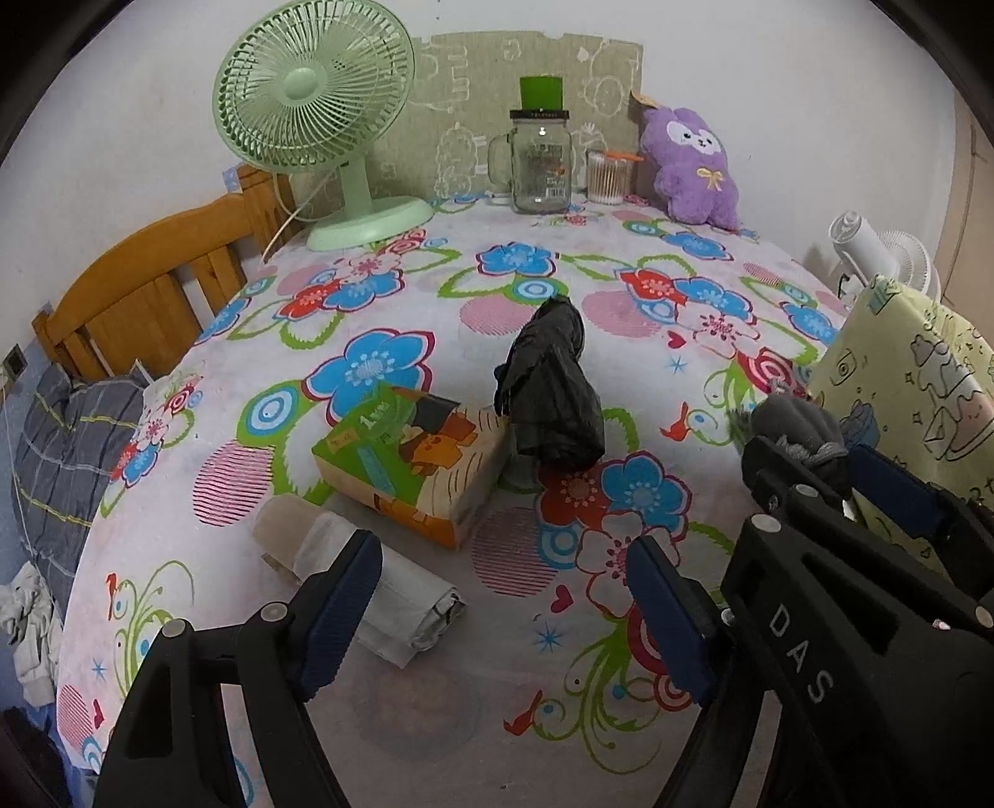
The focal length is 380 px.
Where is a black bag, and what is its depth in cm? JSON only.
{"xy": [550, 402], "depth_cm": 13.7}
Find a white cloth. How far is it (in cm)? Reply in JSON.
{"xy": [412, 607], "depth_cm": 11.2}
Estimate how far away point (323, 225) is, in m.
0.411
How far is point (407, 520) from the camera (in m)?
0.138
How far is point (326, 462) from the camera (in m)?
0.144
